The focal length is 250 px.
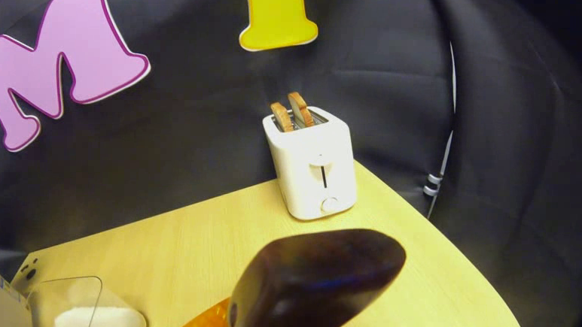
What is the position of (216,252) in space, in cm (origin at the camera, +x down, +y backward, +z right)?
(17.3, -37.2, -12.4)

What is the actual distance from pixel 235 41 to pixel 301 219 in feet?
1.23

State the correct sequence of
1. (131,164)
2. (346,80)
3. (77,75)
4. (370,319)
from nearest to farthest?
(370,319) → (77,75) → (131,164) → (346,80)

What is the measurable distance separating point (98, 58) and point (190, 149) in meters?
0.28

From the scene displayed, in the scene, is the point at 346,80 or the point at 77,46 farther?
the point at 346,80

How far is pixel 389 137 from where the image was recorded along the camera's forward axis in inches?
21.82

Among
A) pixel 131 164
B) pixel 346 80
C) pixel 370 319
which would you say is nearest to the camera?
pixel 370 319

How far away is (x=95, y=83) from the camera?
0.28 metres

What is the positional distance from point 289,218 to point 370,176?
0.21 metres

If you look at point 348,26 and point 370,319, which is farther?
point 348,26

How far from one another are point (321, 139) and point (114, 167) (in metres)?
0.40

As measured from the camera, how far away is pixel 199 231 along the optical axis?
1.427 feet

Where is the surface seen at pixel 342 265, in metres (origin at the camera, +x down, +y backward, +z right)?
(0.027, -0.053, 0.013)

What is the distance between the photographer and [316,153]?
34.8cm

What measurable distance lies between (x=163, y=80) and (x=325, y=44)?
319 millimetres

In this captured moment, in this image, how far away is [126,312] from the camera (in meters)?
0.21

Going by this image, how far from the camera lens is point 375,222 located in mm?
375

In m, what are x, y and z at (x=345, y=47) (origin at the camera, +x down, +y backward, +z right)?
(-0.276, -0.447, 0.123)

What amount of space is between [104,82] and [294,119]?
35.1 cm

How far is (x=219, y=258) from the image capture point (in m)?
0.36

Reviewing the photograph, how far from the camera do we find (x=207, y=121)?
43.9cm

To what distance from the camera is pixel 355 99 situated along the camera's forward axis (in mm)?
512

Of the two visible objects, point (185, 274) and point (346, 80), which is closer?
point (185, 274)
